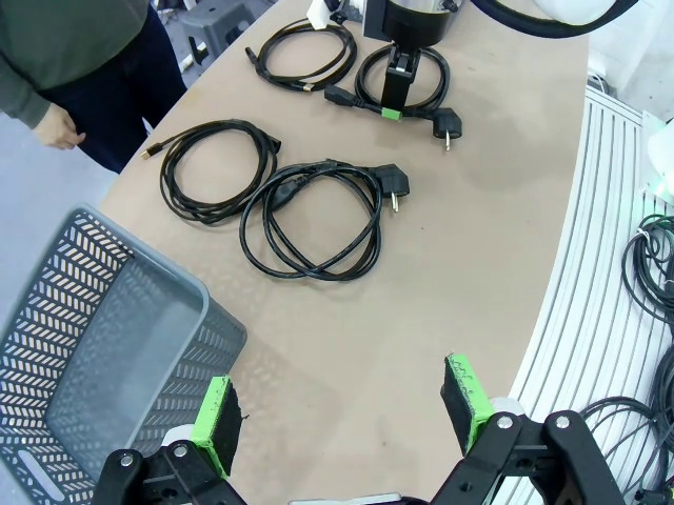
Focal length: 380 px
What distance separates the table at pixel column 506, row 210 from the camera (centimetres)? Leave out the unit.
42.4

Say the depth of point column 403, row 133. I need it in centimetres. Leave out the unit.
47.8

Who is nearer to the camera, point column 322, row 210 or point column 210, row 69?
point column 322, row 210

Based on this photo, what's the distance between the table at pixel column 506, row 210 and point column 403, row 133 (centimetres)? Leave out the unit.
16.7

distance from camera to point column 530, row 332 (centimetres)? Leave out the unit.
37.1

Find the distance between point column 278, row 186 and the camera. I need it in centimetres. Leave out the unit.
45.0

